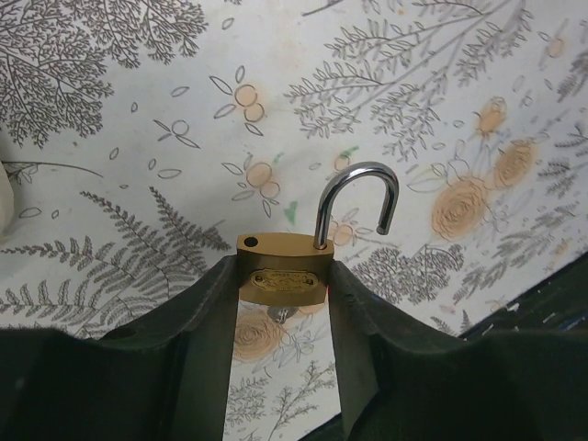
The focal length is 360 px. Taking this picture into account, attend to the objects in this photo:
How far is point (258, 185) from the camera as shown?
175 mm

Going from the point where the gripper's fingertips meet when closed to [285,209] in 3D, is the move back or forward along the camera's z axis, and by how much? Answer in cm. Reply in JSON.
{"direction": "forward", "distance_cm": 3.5}

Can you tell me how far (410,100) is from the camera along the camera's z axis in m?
0.179

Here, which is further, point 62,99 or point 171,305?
point 62,99

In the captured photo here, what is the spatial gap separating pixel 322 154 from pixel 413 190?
0.062 m

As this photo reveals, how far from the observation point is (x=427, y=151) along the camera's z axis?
19.4 cm

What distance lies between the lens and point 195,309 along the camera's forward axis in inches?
3.34

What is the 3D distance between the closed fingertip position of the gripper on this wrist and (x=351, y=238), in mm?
68

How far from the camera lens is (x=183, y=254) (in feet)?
0.586

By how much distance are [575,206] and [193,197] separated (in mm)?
258

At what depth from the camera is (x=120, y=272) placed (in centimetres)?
17.3

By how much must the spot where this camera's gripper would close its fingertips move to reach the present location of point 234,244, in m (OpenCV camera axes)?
(-0.025, -0.007, 0.036)

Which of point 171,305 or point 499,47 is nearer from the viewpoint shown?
point 171,305

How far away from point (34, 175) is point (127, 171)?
35 millimetres

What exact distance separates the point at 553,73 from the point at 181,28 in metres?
0.197

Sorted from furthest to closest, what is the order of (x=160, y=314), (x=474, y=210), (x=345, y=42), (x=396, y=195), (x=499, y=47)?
(x=474, y=210) → (x=499, y=47) → (x=345, y=42) → (x=396, y=195) → (x=160, y=314)

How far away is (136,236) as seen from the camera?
0.552 feet

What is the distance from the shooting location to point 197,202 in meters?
0.170

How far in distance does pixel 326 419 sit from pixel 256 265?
0.264 ft

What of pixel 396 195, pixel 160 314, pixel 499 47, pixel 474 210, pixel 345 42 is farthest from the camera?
pixel 474 210

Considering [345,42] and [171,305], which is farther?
[345,42]

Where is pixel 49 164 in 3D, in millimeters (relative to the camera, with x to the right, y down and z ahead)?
(-97, -24, 145)

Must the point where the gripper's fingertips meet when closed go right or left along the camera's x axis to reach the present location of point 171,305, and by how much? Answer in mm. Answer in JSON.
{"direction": "left", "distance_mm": 27}

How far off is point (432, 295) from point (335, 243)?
3.58 inches

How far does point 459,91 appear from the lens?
0.185 metres

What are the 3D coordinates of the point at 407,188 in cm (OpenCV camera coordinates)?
(6.7, -2.0, 20.1)

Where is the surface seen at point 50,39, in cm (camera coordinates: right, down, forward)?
(-8.5, -6.7, 12.8)
